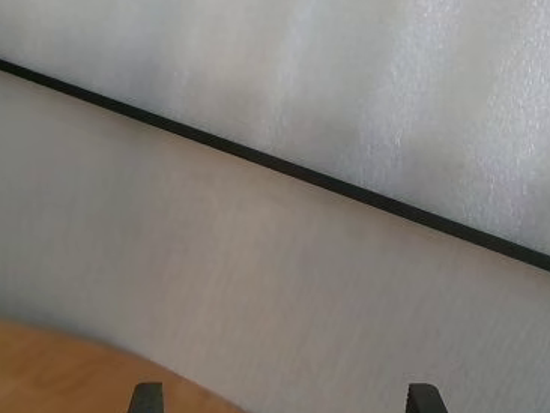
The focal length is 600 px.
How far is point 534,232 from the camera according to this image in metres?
0.460

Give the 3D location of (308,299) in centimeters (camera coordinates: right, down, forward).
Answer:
(3.1, 8.7, 54.8)

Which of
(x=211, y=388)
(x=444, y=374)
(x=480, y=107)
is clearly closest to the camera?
(x=480, y=107)

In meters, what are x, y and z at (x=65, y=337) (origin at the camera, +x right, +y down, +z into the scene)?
(-0.221, 0.137, 0.606)

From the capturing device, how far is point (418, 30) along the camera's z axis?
47.9 centimetres

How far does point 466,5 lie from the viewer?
1.527 ft

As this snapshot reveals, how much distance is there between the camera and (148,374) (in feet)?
1.921

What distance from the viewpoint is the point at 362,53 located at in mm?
496

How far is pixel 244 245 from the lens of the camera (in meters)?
0.566

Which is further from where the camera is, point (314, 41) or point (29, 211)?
point (29, 211)

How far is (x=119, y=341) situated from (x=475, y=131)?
41.3 centimetres

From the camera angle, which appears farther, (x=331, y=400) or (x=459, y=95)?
(x=331, y=400)

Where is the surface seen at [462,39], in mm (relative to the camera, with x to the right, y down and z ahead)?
(143, -127, 468)

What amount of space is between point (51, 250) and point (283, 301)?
10.86 inches

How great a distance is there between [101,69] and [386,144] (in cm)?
29.1

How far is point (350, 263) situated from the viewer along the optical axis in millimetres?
530

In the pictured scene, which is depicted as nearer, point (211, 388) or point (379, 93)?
point (379, 93)

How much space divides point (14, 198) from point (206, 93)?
0.275m

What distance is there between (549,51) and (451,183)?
117mm

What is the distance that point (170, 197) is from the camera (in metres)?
0.589

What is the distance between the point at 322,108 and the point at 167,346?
29.0cm

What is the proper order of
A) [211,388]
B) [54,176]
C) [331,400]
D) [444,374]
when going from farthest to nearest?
[54,176], [211,388], [331,400], [444,374]

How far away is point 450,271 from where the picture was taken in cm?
50.0
